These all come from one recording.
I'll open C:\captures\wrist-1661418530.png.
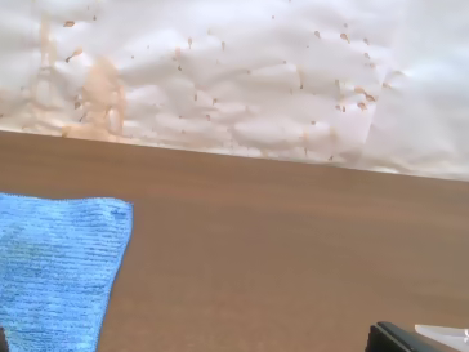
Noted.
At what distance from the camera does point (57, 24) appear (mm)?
529 millimeters.
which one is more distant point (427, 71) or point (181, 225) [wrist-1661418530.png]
Point (427, 71).
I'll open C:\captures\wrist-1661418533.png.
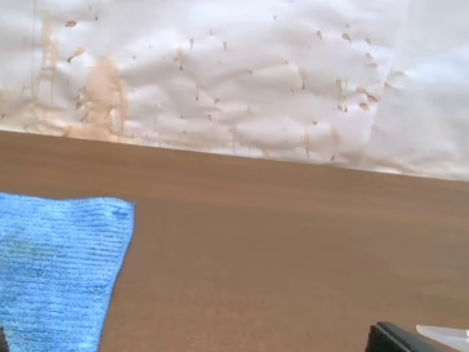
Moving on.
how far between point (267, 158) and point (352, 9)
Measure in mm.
223 millimeters.
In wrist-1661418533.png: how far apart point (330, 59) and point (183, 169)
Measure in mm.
246 millimeters.
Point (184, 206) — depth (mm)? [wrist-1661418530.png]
475 millimeters.
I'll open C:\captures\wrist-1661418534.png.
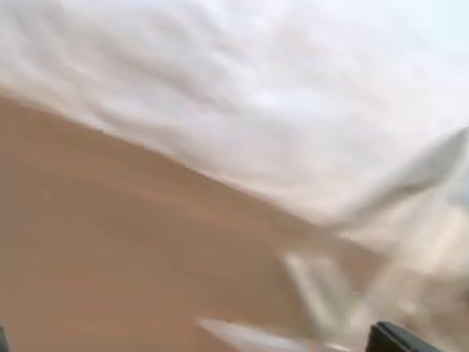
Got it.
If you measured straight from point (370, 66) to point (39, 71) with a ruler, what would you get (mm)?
500 millimeters.
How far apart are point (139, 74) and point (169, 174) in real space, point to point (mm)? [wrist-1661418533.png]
149 millimeters.
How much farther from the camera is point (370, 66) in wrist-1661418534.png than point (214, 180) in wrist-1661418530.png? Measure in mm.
152 millimeters.
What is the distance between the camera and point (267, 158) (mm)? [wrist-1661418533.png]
638 millimeters.
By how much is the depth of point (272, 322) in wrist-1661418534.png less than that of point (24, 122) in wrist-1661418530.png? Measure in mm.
116 millimeters.
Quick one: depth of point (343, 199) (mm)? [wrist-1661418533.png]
562 millimeters.
